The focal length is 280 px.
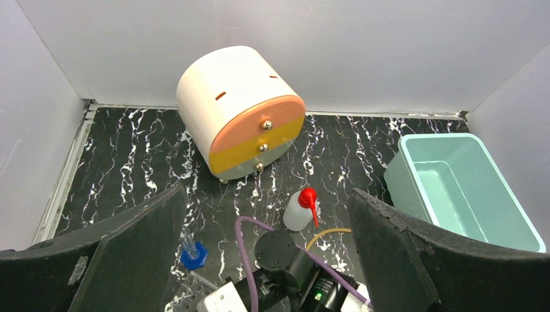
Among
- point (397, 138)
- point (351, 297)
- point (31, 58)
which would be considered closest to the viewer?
point (351, 297)

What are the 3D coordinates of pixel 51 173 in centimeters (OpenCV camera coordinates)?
(-50.7, 3.5, 64.2)

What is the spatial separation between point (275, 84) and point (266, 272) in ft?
1.091

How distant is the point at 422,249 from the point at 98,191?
705 millimetres

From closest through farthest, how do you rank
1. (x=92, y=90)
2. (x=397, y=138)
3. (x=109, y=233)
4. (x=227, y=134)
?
(x=109, y=233)
(x=227, y=134)
(x=92, y=90)
(x=397, y=138)

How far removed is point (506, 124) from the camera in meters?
0.791

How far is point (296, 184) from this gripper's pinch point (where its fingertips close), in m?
0.558

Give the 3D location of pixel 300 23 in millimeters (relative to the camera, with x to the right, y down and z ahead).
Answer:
(68, -301, 620)

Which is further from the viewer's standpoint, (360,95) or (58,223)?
(360,95)

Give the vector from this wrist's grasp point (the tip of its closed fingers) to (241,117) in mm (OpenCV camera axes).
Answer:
(-46, -89, 333)

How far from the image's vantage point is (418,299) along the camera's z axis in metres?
0.079

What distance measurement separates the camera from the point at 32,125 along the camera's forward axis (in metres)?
0.581

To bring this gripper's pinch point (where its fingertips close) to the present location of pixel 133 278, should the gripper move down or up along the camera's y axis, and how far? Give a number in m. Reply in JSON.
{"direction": "down", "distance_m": 0.022}

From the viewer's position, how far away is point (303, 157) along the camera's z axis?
0.746 metres

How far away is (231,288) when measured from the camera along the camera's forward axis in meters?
0.350

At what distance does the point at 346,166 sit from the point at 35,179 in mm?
724

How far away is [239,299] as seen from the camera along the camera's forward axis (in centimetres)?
34.2

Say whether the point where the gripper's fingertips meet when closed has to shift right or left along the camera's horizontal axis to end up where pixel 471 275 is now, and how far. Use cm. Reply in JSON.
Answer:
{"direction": "right", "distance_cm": 4.5}

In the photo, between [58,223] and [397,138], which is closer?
[58,223]

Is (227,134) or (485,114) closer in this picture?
(227,134)

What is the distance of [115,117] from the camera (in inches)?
29.15

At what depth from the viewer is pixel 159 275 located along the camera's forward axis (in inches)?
4.46

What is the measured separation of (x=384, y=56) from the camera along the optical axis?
0.706m

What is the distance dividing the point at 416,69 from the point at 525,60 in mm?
288

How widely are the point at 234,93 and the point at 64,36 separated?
0.430 m

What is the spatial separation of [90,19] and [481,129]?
1.098m

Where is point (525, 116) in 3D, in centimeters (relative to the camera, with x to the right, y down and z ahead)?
(68.1, -11.4, 73.7)
